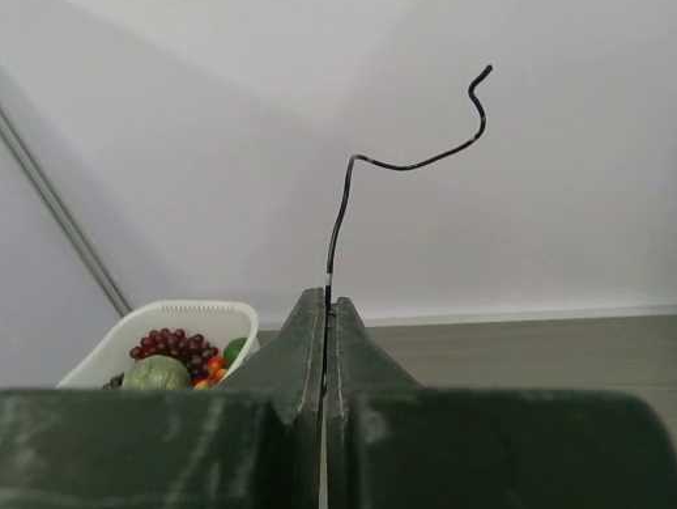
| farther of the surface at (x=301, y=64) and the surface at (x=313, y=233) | the surface at (x=313, y=233) |
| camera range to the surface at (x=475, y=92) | 71.7 cm |
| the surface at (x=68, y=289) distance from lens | 109.4 cm |
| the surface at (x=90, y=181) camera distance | 102.6 cm |
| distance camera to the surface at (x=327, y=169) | 85.7 cm |
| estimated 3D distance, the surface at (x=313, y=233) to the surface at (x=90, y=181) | 47.6 cm |
